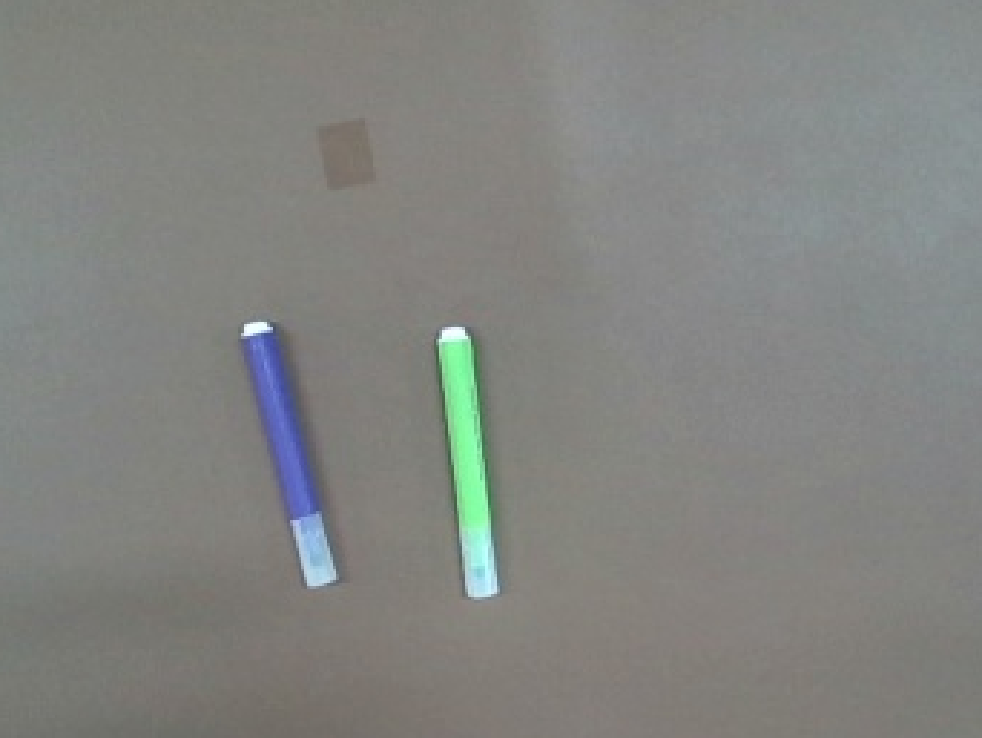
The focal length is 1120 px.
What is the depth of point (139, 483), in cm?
55.5
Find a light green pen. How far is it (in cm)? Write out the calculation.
Position in the image: (455, 343)
Edge pixels: (453, 328), (483, 599)
Size in the image = √((483 − 453)² + (599 − 328)²) = 273 px
Real size ≈ 13.4 cm
Depth = focal length × real size ÷ size in the image = 1120 × 13.4 ÷ 273 = 55.0 cm
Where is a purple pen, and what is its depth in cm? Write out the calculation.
Position in the image: (271, 380)
Edge pixels: (256, 321), (321, 583)
Size in the image = √((321 − 256)² + (583 − 321)²) = 270 px
Real size ≈ 13.3 cm
Depth = focal length × real size ÷ size in the image = 1120 × 13.3 ÷ 270 = 55.2 cm
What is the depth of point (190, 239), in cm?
53.9
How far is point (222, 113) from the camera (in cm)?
53.1
